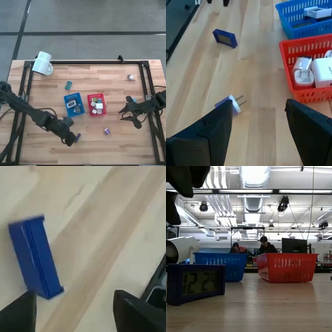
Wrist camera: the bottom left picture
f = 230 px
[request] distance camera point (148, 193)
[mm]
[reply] approximately 296 mm
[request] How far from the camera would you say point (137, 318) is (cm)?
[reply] approximately 8.3 cm
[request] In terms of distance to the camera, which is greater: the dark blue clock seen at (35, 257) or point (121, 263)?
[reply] point (121, 263)
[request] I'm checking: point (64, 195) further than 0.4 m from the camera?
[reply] no
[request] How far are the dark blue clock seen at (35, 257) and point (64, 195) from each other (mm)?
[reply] approximately 79 mm
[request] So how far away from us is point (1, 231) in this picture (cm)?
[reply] approximately 17.8 cm
